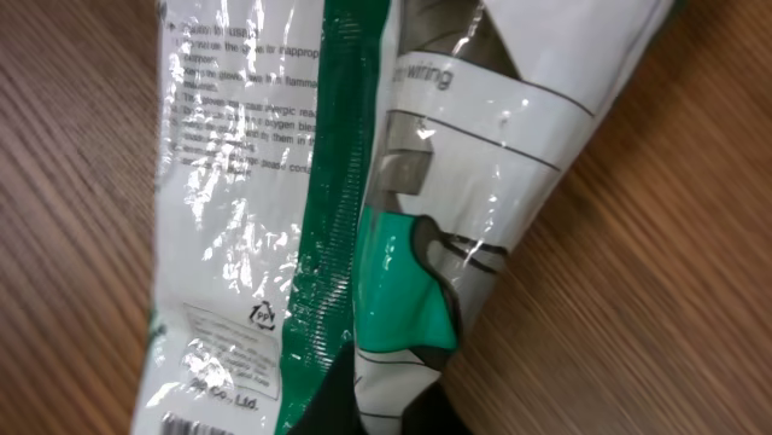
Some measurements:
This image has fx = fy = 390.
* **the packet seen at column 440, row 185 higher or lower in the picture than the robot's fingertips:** higher
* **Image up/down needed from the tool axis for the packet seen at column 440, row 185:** up
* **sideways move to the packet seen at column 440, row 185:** right by 0.010 m
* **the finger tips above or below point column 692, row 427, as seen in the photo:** above
